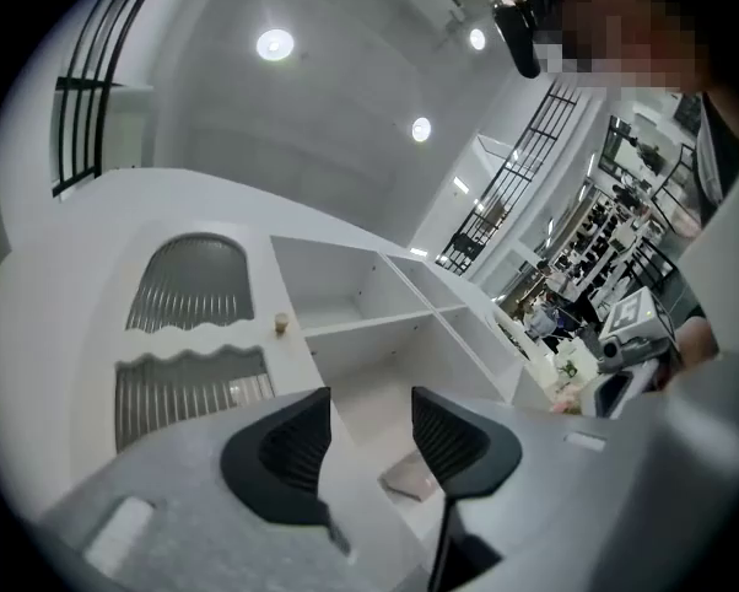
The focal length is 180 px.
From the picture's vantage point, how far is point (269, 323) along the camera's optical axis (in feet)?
0.790

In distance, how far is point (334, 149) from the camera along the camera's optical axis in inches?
137.20

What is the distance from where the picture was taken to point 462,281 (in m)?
2.095

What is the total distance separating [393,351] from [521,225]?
448.9 cm

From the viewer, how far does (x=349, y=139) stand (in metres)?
3.449

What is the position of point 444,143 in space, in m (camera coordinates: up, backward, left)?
(4.161, -3.965, -2.003)

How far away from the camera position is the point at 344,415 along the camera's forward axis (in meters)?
0.416

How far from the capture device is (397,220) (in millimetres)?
5640

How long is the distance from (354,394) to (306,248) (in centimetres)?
44.2

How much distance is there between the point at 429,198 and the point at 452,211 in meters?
1.037

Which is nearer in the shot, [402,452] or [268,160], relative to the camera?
[402,452]

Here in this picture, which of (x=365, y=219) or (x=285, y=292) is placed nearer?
(x=285, y=292)

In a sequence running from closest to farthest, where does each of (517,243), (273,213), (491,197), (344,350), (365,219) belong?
(344,350)
(273,213)
(517,243)
(491,197)
(365,219)

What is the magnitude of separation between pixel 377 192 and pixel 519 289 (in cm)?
621.5

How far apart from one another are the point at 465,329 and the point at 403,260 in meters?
0.401

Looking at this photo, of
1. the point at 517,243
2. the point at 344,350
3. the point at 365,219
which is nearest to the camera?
the point at 344,350

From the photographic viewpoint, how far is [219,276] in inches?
10.45

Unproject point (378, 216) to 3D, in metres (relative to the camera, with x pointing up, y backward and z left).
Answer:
(2.405, -5.362, -0.269)

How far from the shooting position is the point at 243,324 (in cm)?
22.0

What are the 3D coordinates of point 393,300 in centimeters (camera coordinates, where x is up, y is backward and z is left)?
(-1.5, -64.3, -8.4)

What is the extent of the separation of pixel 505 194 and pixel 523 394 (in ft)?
16.533

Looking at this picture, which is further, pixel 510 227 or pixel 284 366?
pixel 510 227

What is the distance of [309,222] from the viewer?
51.28 inches
